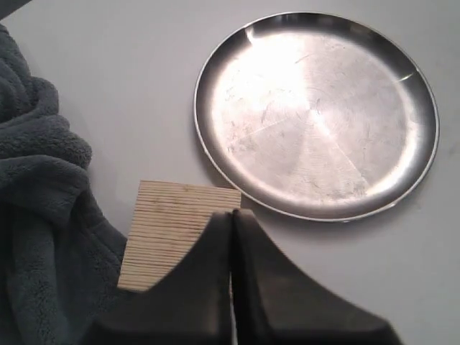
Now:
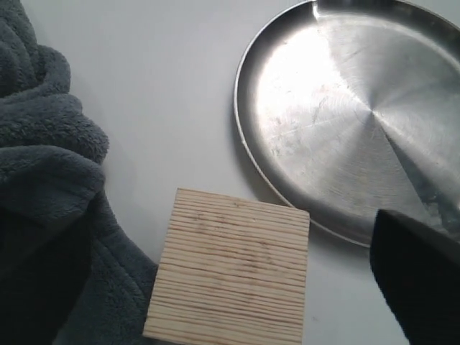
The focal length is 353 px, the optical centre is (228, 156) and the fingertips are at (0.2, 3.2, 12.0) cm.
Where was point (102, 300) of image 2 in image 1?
[91, 271]
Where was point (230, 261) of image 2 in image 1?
[181, 231]
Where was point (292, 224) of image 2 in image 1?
[228, 200]
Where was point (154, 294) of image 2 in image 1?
[125, 258]
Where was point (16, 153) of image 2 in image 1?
[17, 161]
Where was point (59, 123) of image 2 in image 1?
[49, 138]
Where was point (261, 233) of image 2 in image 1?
[204, 209]
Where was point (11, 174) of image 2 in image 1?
[14, 176]
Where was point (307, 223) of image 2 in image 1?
[238, 199]
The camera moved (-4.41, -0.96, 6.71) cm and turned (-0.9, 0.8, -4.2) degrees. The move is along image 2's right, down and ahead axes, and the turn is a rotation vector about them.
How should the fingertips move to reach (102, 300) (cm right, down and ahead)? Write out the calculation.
Match in image 1: (91, 271)
Lens distortion: small
With the camera's turn undone = (91, 271) rotated by (0.9, -0.8, 4.2) degrees = (78, 255)
Shift in y = 255 − 300 = -45 px
Pixels from centre = 255 − 156 = 99 px
Depth = (focal length × move down − pixels from centre × move ahead) ÷ shift = (353 × (-0.96) − 99 × 6.71) ÷ (-45) = (-338.88 − 664.29) ÷ (-45) = -1003.17 ÷ (-45) = 22.3 cm
Right of the camera = (x − centre x) × depth ÷ focal length = (102 − 228) × 22.3 ÷ 353 = -8.0 cm
Down from the camera = (y − centre y) × depth ÷ focal length = (300 − 156) × 22.3 ÷ 353 = 9.1 cm
From the fingertips = (right, down, depth) − fingertips = (-8.0, 9.1, 22.3) − (0.2, 3.2, 12.0) = (-8.2, 5.9, 10.3) cm
Would the fingertips close on that exact spot? no
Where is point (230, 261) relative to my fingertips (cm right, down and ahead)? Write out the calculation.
Match in image 1: (181, 231)
Lens distortion: small
With the camera's turn undone = (181, 231) rotated by (0.9, -0.8, 4.2) degrees = (171, 222)
Shift in x = 171 − 230 = -59 px
Pixels from centre = 171 − 228 = -57 px
Depth = (focal length × move right − pixels from centre × move ahead) ÷ shift = (353 × (-4.41) − (-57) × 6.71) ÷ (-59) = (-1556.73 − (-382.47)) ÷ (-59) = -1174.26 ÷ (-59) = 19.9 cm
Right of the camera = (x − centre x) × depth ÷ focal length = (230 − 228) × 19.9 ÷ 353 = 0.1 cm
Down from the camera = (y − centre y) × depth ÷ focal length = (261 − 156) × 19.9 ÷ 353 = 5.9 cm
From the fingertips = (right, down, depth) − fingertips = (0.1, 5.9, 19.9) − (0.2, 3.2, 12.0) = (-0.1, 2.7, 7.9) cm
Would the fingertips close on that exact spot? no
